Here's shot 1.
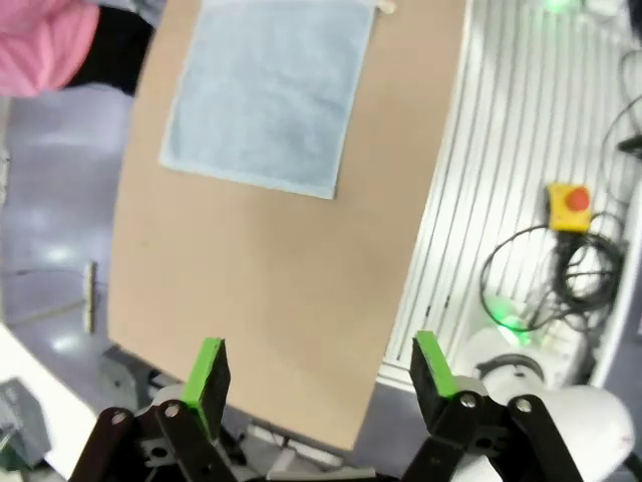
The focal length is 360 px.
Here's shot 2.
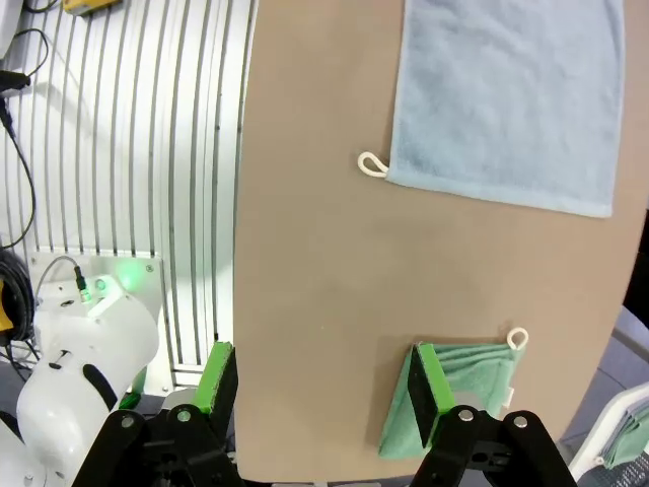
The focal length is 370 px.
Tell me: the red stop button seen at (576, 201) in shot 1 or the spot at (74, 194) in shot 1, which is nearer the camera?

The red stop button seen at (576, 201) in shot 1.

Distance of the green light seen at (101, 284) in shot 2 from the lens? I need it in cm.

45.1 centimeters.

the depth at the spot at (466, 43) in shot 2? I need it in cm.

32.1 centimeters.

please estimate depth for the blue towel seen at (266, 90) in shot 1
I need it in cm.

56.0 centimeters.

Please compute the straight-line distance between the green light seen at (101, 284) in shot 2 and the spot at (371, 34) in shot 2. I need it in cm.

46.4 centimeters.

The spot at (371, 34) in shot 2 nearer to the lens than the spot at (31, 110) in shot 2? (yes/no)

Yes.

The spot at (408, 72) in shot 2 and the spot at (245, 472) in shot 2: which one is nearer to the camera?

The spot at (408, 72) in shot 2.

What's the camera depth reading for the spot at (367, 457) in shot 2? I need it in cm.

46.8 centimeters.

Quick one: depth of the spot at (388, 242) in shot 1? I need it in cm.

53.2 centimeters.

